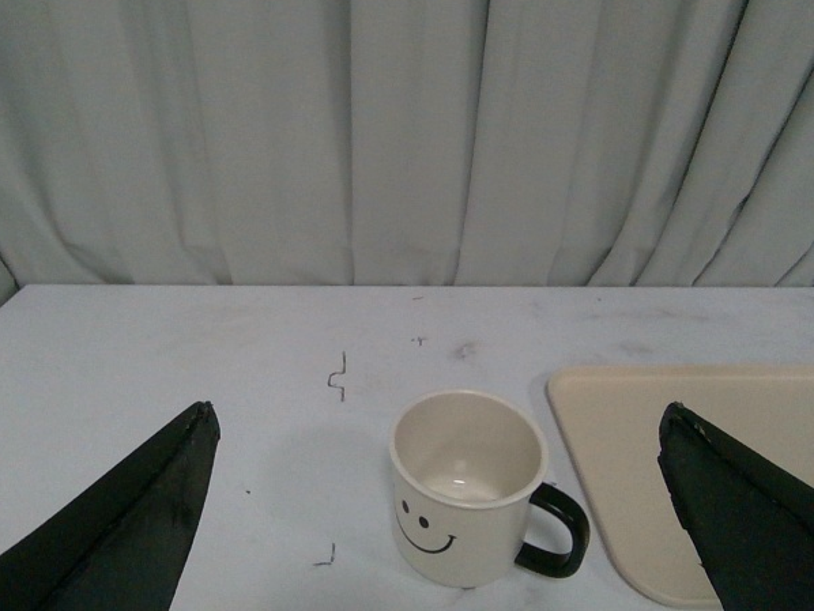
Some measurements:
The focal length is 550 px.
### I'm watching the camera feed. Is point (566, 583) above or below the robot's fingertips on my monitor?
below

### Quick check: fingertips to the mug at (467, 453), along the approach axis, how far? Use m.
0.201

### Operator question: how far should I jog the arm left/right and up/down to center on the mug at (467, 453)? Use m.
0.056 right, then 0.225 down

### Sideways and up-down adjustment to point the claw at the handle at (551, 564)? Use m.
0.098 right, then 0.239 down

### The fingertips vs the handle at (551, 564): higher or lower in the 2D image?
higher

